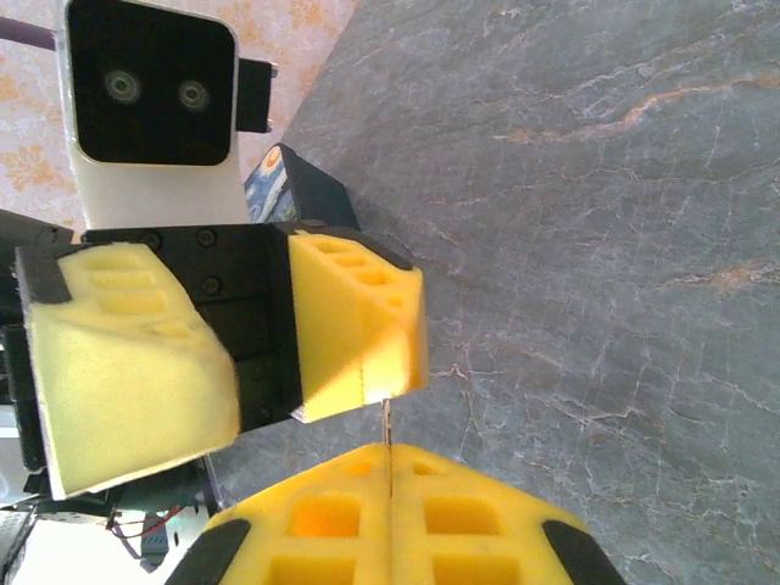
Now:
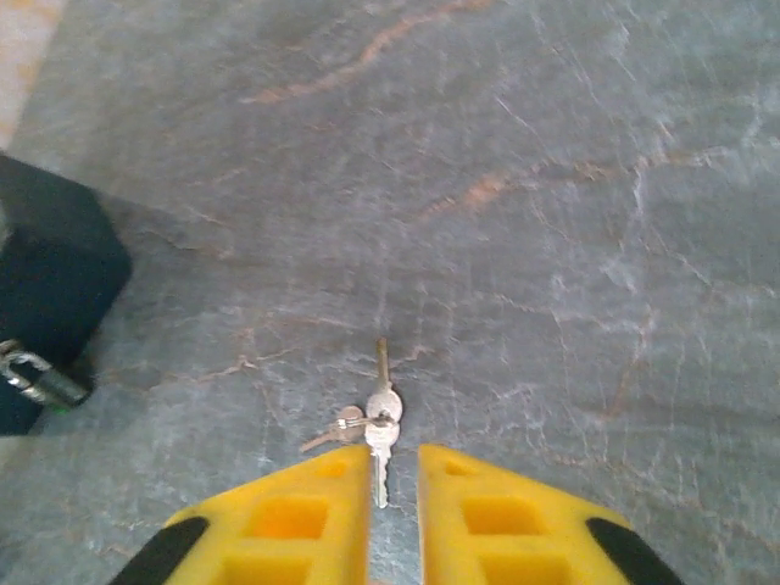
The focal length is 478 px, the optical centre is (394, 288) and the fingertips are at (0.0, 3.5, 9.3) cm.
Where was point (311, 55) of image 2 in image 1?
[570, 105]
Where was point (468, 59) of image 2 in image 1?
[746, 138]
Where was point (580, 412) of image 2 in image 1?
out of view
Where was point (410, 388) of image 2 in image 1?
[614, 442]
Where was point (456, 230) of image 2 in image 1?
[695, 309]
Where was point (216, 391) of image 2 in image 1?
[426, 388]
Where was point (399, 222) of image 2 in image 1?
[634, 285]
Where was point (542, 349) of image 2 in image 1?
[773, 451]
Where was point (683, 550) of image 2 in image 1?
out of view
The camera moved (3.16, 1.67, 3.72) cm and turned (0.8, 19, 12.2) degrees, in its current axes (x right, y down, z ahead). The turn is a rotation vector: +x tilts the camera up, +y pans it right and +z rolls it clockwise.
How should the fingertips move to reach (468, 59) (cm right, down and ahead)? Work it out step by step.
Match in image 1: (746, 138)
Lens distortion: small
With the camera's turn undone = (746, 138) rotated by (-0.8, -19, -12.2) degrees = (513, 122)
Parallax in y = 122 − 59 = 63 px
Pixels from centre = 122 − 288 = -166 px
Depth = (focal length × move down − pixels from centre × move ahead) ÷ parallax = (478 × 1.67 − (-166) × 3.72) ÷ 63 = (798.26 − (-617.52)) ÷ 63 = 1415.78 ÷ 63 = 22.5 cm
Right of the camera = (x − centre x) × depth ÷ focal length = (468 − 394) × 22.5 ÷ 478 = 3.5 cm
Down from the camera = (y − centre y) × depth ÷ focal length = (59 − 288) × 22.5 ÷ 478 = -10.8 cm
From the fingertips = (right, down, depth) − fingertips = (3.5, -10.8, 22.5) − (0.0, 3.5, 9.3) = (3.5, -14.3, 13.2) cm
Would closing now pinch that exact spot? no
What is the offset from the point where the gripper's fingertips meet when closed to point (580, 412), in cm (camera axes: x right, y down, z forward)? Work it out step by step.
Match in image 1: out of view, so can't triangulate
Depth ≈ 16.7 cm
Right of the camera = (x − centre x) × depth ÷ focal length = (580 − 394) × 16.7 ÷ 478 = 6.5 cm
Down from the camera = (y − centre y) × depth ÷ focal length = (412 − 288) × 16.7 ÷ 478 = 4.3 cm
From the fingertips = (right, down, depth) − fingertips = (6.5, 4.3, 16.7) − (0.0, 3.5, 9.3) = (6.5, 0.8, 7.4) cm
Would closing now pinch that exact spot? no
